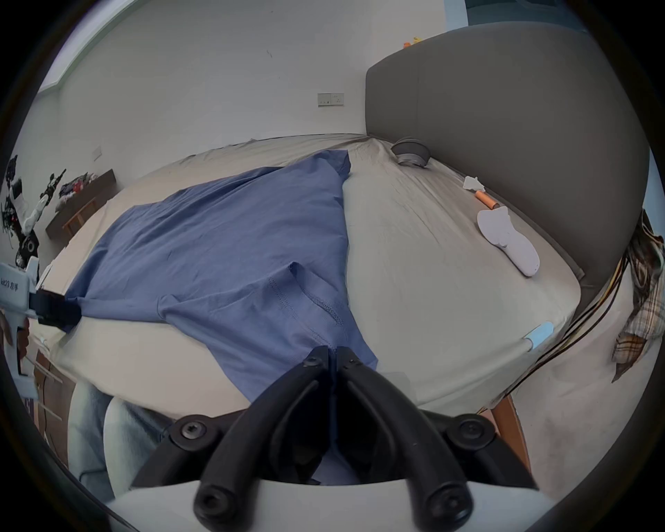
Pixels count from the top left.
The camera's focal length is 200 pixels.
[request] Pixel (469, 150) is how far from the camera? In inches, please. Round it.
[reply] I'd estimate 15 in.
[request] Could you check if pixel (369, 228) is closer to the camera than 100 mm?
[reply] no
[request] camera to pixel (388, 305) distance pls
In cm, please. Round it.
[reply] Roughly 16 cm.
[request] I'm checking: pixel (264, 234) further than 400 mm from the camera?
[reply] no
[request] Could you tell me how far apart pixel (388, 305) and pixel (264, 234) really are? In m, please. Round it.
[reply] My estimate is 0.16 m.
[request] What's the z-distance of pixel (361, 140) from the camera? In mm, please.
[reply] Roughly 832 mm from the viewpoint.
